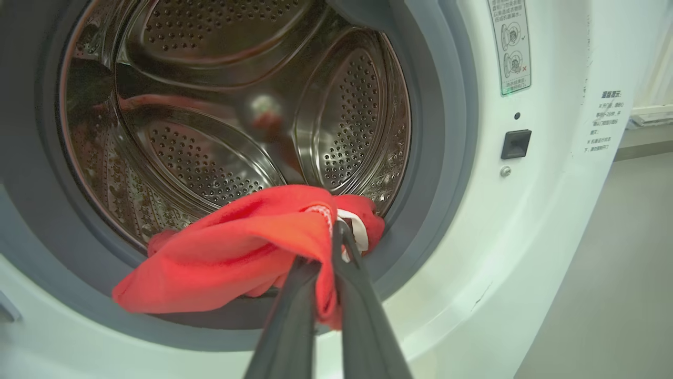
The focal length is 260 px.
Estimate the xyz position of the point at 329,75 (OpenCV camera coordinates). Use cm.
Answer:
(-1.5, -22.8, 46.2)

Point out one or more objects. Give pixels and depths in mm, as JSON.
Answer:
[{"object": "grey seal", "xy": [447, 131], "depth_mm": 176}]

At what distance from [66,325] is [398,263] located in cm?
26.1

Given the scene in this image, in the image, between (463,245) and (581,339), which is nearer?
(463,245)

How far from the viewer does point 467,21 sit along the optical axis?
149 mm

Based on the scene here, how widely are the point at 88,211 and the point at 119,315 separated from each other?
0.298 ft

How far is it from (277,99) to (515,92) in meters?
0.386

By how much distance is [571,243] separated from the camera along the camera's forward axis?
23.7 cm

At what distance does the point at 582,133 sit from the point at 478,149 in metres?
0.076

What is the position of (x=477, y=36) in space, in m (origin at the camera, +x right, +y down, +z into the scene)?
(0.086, -0.102, 0.154)

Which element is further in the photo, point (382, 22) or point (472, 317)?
point (472, 317)

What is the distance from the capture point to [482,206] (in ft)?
0.701

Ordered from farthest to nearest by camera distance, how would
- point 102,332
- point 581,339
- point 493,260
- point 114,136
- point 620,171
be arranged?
point 620,171
point 581,339
point 114,136
point 493,260
point 102,332

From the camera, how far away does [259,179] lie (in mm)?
524

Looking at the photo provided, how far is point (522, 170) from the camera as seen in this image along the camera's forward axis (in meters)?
0.205

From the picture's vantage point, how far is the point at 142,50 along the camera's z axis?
0.396m

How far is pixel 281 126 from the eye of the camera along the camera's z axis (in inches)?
19.05

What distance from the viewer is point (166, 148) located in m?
0.476
